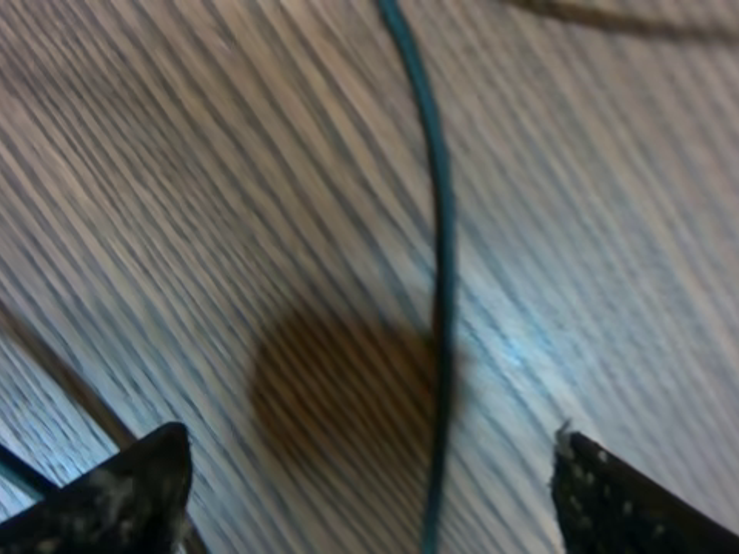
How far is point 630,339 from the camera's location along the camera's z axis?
129 mm

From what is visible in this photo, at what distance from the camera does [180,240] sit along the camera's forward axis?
0.383ft

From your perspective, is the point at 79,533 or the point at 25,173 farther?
the point at 25,173

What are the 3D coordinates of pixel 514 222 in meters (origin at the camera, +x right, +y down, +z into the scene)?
(0.036, -0.014, 0.125)

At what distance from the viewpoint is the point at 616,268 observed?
0.128m

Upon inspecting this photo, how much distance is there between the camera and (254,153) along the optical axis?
4.63 inches

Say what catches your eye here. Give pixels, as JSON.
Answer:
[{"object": "single dark strand", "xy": [445, 277]}]

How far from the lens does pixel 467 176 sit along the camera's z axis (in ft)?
0.403

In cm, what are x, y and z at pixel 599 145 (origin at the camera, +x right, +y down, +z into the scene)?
(5.9, -3.4, 12.6)

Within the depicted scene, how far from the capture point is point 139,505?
0.255 feet

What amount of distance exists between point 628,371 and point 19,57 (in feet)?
0.540

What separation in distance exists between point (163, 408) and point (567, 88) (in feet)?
0.413

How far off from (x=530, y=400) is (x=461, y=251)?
0.043 m

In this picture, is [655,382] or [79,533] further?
[655,382]

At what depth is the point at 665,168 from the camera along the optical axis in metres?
0.128

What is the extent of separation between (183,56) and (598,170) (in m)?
0.104

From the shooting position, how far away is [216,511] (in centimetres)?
12.1
